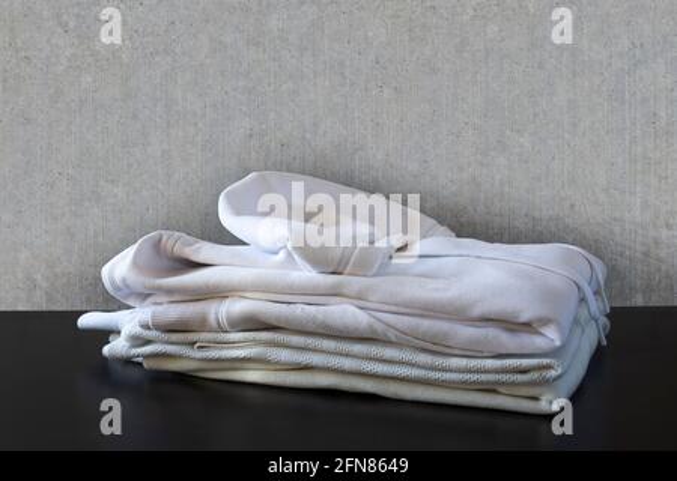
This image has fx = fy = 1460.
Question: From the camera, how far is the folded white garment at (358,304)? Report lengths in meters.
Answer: 1.090

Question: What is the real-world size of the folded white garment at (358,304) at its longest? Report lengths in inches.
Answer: 15.0

